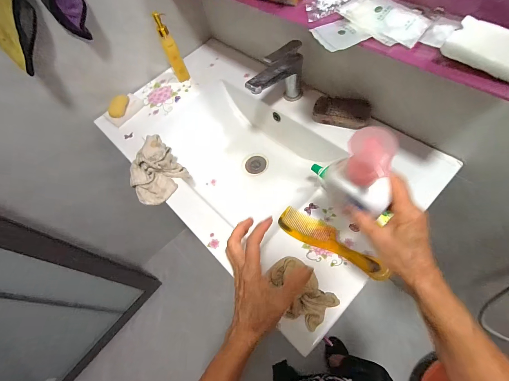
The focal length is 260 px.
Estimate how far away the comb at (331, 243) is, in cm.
47.2
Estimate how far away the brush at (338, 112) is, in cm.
57.7
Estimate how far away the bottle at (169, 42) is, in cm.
69.9
